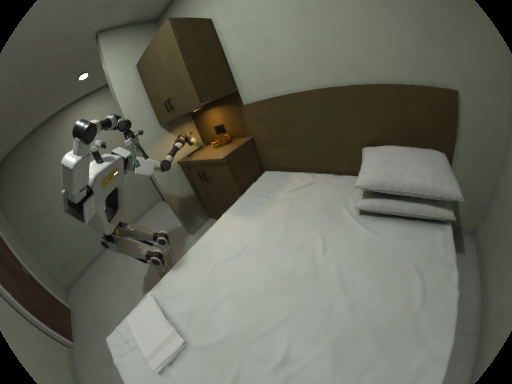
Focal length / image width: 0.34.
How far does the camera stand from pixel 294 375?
1.156 feet

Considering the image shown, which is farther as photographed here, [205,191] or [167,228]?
[167,228]

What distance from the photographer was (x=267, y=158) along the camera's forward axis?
1.590 meters

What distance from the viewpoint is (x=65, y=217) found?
1690mm

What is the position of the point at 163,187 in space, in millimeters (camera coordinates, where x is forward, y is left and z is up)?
(1665, 969, 47)

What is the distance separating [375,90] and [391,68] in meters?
0.187

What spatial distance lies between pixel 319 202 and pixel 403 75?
0.982 meters

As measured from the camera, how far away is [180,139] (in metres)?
1.458

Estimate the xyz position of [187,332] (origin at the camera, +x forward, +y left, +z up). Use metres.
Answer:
(0.584, 0.316, -0.649)

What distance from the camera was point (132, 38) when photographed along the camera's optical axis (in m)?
0.995

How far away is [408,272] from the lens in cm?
49.3

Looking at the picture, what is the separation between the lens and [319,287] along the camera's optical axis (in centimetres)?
63.1

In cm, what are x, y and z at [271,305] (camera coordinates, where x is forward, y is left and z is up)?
(63.0, -6.5, -47.7)

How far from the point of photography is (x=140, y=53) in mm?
1137

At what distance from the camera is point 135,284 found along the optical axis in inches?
60.04

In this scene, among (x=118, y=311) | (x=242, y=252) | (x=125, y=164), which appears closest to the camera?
(x=242, y=252)

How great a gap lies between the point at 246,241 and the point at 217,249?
7.37 inches

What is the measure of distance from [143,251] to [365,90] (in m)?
1.833

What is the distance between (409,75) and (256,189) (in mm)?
1395

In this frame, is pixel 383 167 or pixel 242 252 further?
pixel 242 252

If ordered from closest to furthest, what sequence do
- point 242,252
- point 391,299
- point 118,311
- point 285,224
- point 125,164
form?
point 391,299
point 242,252
point 285,224
point 125,164
point 118,311

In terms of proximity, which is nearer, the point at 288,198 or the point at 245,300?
the point at 245,300

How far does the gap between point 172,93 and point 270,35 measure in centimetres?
86.3
